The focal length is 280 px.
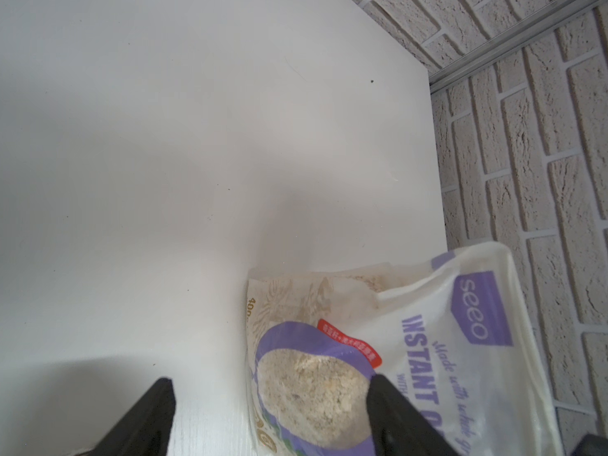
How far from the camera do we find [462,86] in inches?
26.13

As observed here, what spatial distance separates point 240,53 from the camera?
30.7 centimetres

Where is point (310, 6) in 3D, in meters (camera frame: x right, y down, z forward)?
(0.007, -0.306, 0.409)

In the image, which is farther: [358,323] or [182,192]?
[182,192]

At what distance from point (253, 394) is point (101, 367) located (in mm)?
118

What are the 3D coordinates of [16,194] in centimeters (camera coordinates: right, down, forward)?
(-19.1, -2.1, 16.3)

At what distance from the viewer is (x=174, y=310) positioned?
8.60 inches

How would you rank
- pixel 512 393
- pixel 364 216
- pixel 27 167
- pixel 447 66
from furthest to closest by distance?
pixel 447 66
pixel 364 216
pixel 27 167
pixel 512 393

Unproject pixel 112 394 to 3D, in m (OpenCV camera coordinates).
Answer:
(-0.136, 0.110, 0.183)

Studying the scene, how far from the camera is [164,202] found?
22.5 centimetres

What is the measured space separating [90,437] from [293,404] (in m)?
0.138

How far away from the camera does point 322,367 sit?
17.8cm

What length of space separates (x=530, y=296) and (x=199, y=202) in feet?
1.924

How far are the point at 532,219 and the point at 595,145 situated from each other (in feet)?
0.439

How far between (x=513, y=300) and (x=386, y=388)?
0.304ft

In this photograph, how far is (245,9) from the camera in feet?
1.061

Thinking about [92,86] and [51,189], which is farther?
[92,86]

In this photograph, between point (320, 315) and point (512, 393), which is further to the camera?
point (320, 315)

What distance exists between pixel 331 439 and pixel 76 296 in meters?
0.193

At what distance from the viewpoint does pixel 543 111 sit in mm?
557

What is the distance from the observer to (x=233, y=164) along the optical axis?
0.277 meters

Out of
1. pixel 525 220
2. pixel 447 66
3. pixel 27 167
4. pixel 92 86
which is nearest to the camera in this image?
pixel 27 167

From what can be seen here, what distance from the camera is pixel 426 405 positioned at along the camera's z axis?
0.159 meters
